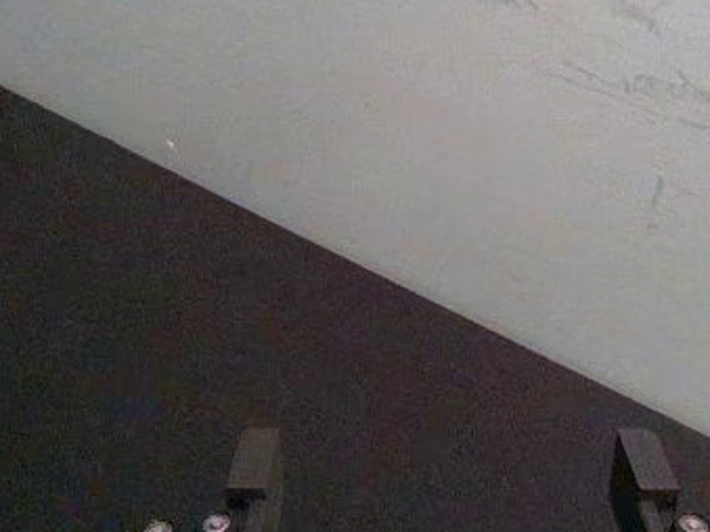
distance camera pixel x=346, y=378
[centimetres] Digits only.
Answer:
37.6
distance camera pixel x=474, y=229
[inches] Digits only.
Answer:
17.1
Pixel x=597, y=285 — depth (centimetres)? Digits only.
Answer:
42.3
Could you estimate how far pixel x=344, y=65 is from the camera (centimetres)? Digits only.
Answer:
42.1
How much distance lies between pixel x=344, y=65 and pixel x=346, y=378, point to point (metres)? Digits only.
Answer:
0.159
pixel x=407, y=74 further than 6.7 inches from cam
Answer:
yes
